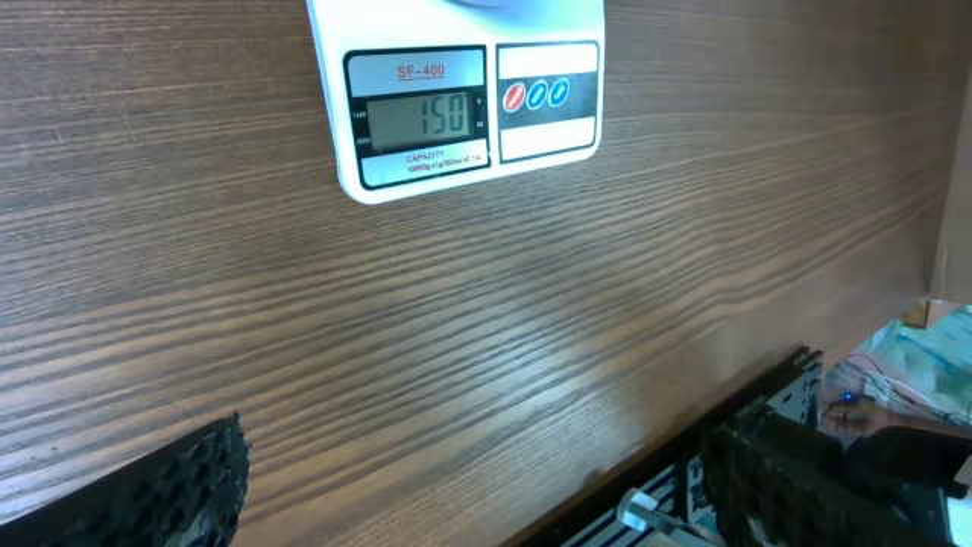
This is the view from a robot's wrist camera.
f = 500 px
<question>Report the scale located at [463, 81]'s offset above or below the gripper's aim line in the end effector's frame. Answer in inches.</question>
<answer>up 2.1 inches</answer>
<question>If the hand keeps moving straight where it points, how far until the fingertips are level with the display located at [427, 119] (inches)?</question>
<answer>6.0 inches</answer>
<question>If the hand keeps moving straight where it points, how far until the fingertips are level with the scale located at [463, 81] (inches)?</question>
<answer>6.5 inches</answer>
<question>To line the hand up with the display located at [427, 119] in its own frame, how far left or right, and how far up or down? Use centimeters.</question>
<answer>left 2.6 centimeters; up 3.8 centimeters</answer>
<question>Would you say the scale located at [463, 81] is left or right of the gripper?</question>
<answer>left</answer>
